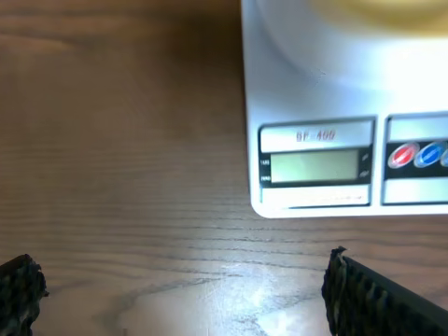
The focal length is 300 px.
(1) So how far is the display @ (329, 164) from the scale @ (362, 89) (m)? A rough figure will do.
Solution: My estimate is 0.05 m.
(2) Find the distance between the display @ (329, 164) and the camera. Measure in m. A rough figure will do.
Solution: 0.18 m, roughly.
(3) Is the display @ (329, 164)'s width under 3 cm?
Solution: Yes.
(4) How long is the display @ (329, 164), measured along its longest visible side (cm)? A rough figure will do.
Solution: Maybe 5 cm.
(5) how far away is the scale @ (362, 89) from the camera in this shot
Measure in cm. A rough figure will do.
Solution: I'd say 17 cm.
